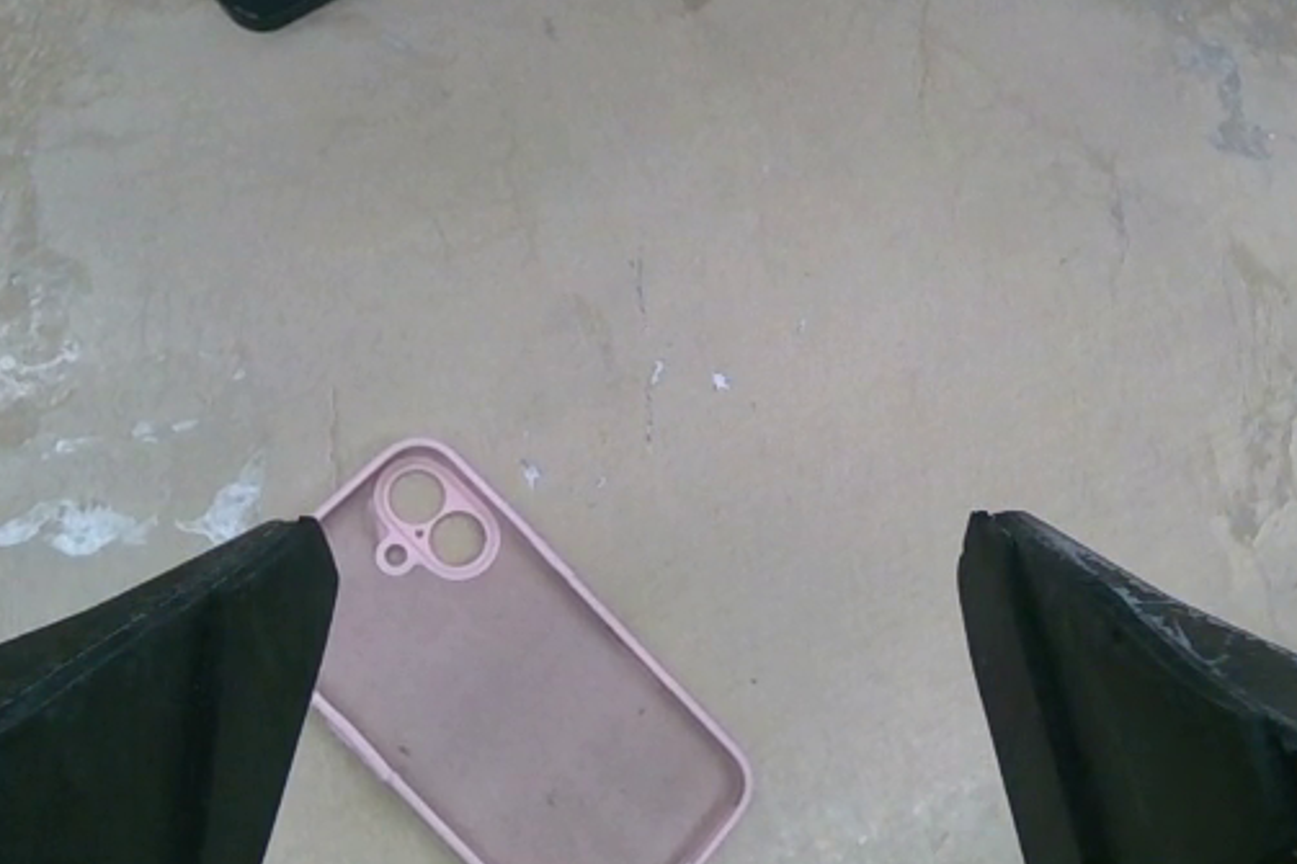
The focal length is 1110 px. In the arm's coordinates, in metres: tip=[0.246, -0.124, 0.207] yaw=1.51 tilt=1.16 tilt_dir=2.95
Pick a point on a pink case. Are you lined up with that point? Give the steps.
Pink case: at (527, 715)
Where the gripper would land if it went straight down: (480, 629)
Offset right in the picture ≈ 0.015 m
Offset up in the picture ≈ -0.024 m
Picture right, in the arm's axes = (cos(yaw), sin(yaw)) = (cos(1.51), sin(1.51)) = (0.061, 0.998)
Picture up, in the arm's axes = (-sin(yaw), cos(yaw)) = (-0.998, 0.061)
Move = offset right × picture right + offset up × picture up = 0.015 × (0.061, 0.998) + (-0.024) × (-0.998, 0.061) = (0.025, 0.014) m
New position = tip + move = (0.246, -0.124) + (0.025, 0.014) = (0.271, -0.110) m
Distance to move = √(0.025² + 0.014²) = 0.029 m
Lined up (within 0.02 m)? 0.029 ≥ 0.02, so no
